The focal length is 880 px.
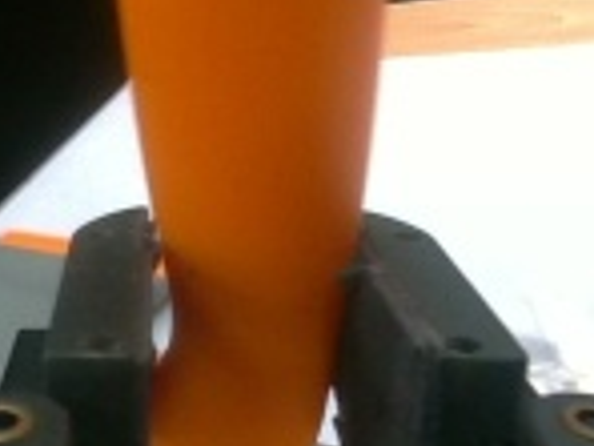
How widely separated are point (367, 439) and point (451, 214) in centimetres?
28.5

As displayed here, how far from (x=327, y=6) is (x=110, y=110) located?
0.54 meters

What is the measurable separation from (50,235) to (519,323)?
294 mm

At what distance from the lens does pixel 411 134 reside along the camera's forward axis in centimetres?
43.0

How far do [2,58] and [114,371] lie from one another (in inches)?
36.00

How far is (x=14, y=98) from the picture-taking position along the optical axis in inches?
36.53

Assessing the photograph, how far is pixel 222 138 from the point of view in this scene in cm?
8.5

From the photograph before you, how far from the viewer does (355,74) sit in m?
0.09

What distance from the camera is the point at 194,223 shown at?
8.8cm

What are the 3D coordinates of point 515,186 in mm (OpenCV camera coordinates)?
(86, -14, 368)

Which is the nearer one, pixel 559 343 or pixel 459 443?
pixel 459 443

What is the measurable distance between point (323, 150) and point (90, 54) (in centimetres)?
95.8

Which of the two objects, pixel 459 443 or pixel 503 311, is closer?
pixel 459 443

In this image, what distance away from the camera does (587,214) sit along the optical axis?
1.106ft

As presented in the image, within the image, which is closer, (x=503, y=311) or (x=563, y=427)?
(x=563, y=427)

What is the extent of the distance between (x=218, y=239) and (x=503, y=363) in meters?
0.03

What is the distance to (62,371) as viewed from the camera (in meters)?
0.07

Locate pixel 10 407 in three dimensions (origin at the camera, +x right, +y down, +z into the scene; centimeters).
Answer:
(-2.4, 1.5, 6.9)

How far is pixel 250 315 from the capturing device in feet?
0.30

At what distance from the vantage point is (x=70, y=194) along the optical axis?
52.9 cm

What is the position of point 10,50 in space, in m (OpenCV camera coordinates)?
(-0.313, -0.189, 0.921)
